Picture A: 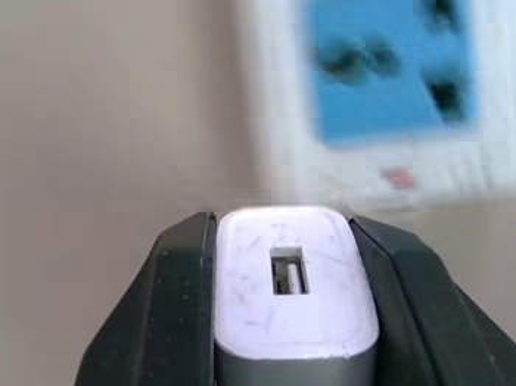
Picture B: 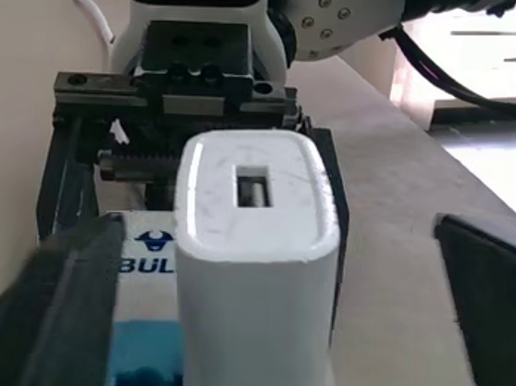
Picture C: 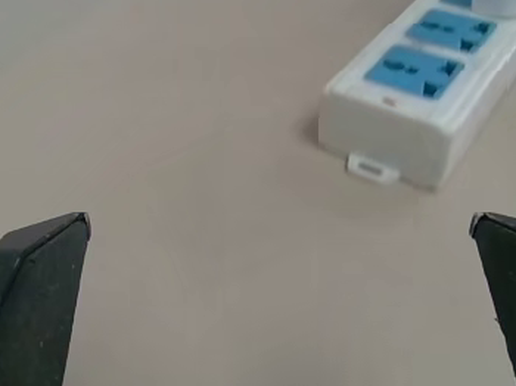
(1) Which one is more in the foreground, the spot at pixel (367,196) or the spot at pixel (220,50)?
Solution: the spot at pixel (367,196)
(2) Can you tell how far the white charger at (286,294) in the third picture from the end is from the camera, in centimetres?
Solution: about 8.6 centimeters
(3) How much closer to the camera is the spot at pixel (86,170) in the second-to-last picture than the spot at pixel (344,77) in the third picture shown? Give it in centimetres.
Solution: 8.5 centimeters
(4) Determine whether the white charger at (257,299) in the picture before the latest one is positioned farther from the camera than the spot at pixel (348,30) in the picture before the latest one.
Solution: no
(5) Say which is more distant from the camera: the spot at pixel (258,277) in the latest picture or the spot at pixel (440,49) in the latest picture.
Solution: the spot at pixel (440,49) in the latest picture
